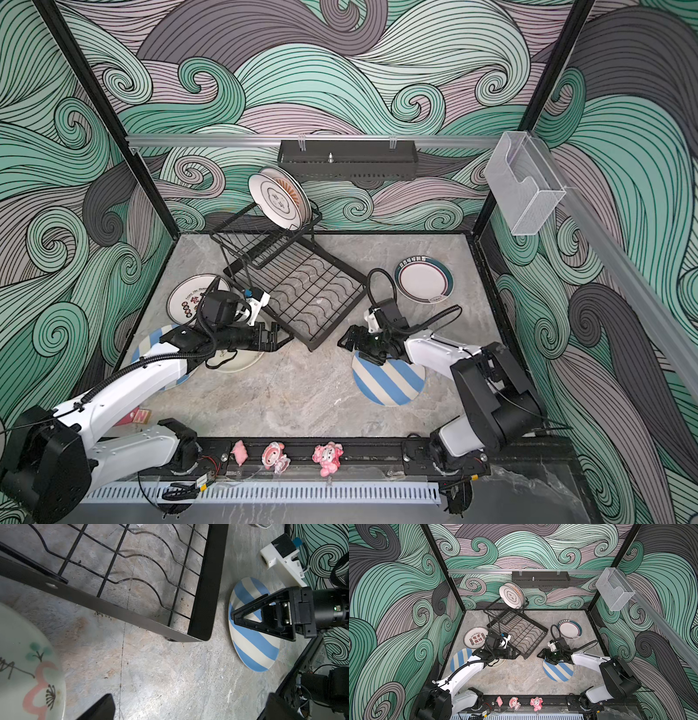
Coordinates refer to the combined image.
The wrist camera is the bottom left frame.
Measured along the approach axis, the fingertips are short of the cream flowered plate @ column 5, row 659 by 1.6 in.
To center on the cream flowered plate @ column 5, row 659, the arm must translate left.
